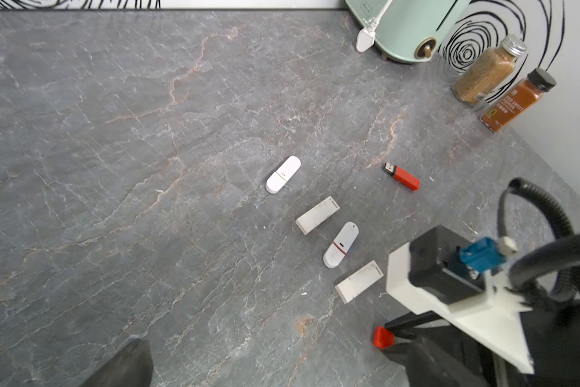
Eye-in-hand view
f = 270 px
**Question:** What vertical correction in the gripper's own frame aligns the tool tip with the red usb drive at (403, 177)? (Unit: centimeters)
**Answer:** 6 centimeters down.

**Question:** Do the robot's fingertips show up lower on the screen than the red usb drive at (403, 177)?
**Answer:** Yes.

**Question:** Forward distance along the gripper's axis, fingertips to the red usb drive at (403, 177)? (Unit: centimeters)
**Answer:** Around 28 centimeters.

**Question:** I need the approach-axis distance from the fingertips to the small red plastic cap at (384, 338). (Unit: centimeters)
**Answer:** Around 11 centimeters.

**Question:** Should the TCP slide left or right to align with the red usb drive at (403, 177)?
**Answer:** Right.

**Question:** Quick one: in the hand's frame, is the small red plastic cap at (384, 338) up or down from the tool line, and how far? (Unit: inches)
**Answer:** 5 inches down.

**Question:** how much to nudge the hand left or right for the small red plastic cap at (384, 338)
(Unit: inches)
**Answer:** 4 inches right.

